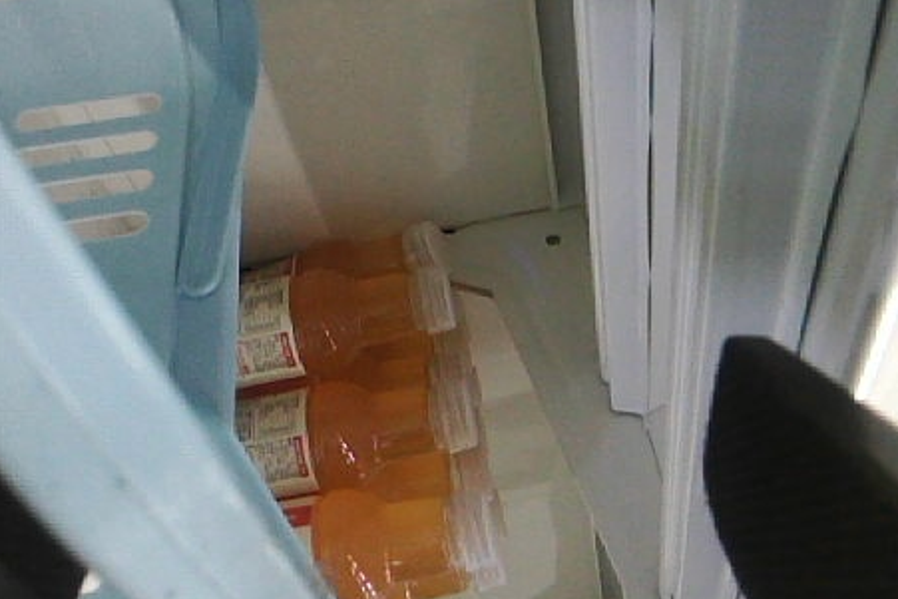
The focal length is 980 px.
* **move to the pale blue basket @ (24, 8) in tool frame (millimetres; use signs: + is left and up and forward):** (121, 2, 214)
